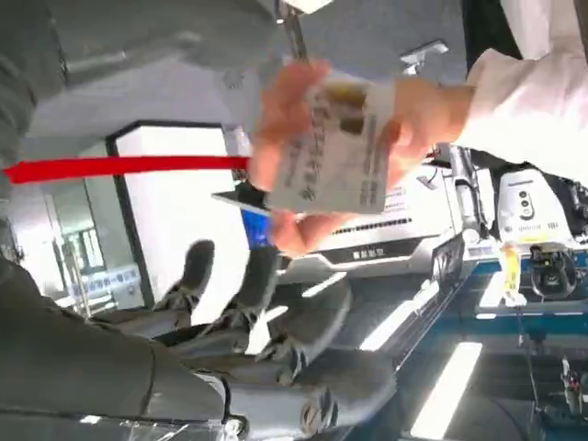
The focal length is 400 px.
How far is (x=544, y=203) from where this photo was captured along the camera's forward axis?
159.6cm

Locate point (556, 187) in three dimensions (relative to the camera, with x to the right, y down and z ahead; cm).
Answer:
(102.5, -12.8, 157.8)

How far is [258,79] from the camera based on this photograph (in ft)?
4.201

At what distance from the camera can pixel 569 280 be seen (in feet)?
5.709

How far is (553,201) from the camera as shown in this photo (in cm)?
158.4

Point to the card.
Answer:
(340, 147)

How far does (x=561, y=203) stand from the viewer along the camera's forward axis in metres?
1.584

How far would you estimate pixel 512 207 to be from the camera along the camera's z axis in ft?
5.369

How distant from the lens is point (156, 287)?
10.022 feet

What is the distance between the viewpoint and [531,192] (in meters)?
1.600
